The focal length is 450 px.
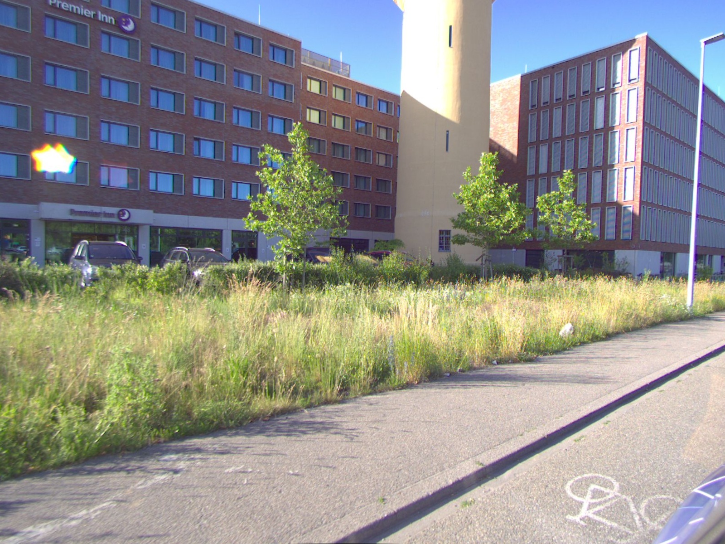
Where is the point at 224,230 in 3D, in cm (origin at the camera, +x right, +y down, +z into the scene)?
(-1146, -328, 3672)

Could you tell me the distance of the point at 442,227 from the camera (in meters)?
39.6

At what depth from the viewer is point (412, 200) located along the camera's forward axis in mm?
40977

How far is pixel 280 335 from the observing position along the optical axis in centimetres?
683

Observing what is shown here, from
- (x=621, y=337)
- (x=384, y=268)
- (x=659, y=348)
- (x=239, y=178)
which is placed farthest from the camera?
(x=239, y=178)

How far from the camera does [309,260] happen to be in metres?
15.8

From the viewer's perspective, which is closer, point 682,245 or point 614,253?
point 614,253

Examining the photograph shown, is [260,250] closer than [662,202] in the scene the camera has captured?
Yes

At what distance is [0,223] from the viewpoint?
27442 millimetres

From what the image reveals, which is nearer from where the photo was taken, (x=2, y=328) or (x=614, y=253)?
(x=2, y=328)

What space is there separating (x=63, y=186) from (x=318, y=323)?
30.9 metres

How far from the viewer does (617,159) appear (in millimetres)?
42034

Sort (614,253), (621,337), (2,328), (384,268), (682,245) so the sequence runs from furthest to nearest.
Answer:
(682,245)
(614,253)
(384,268)
(621,337)
(2,328)

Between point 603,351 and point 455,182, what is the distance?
108 ft

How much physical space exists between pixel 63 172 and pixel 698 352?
1364 inches

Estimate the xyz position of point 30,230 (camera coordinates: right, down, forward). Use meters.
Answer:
(-21.56, -2.62, 28.42)

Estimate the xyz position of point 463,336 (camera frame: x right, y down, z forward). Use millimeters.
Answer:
(1611, 993, 7258)

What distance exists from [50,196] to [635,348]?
109 ft

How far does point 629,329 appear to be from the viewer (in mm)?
10953

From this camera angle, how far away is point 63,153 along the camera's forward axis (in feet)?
96.1

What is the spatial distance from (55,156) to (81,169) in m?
1.64

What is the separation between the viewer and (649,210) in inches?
1625

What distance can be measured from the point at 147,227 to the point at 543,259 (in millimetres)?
34033
